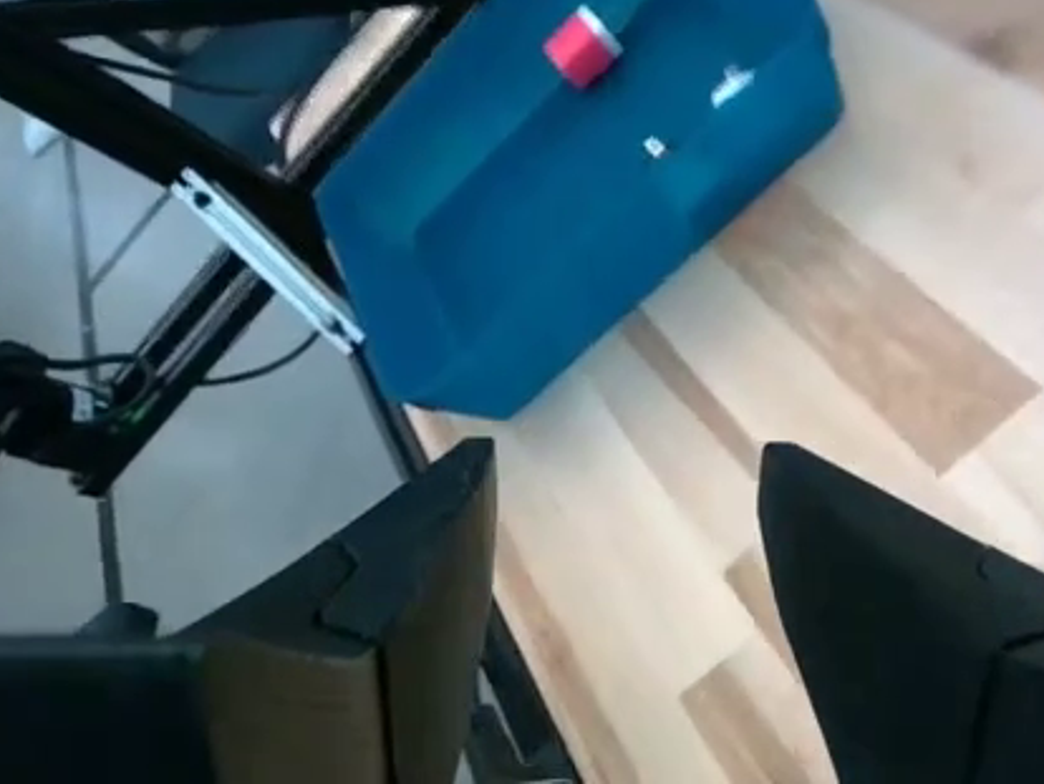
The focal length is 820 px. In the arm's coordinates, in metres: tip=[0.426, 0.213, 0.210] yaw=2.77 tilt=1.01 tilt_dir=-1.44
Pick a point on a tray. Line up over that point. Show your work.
Tray: pixel (578, 157)
Where the gripper would land: (997, 639)
Gap right in the image ≈ -0.155 m
Gap up in the image ≈ 0.270 m
Image right, in the arm's axes = (cos(yaw), sin(yaw)) = (cos(2.77), sin(2.77)) = (-0.932, 0.363)
Image up, in the arm's axes = (-sin(yaw), cos(yaw)) = (-0.363, -0.932)
Move = gap right * image right + gap up * image up = -0.155 * (-0.932, 0.363) + 0.270 * (-0.363, -0.932) = (0.046, -0.308) m
Target = tip + move = (0.426, 0.213) + (0.046, -0.308) = (0.472, -0.095) m
Length of the move = sqrt(0.046^2 + (-0.308)^2) = 0.311 m
Lined up before the move (within 0.02 m)? 0.311 >= 0.02, so no
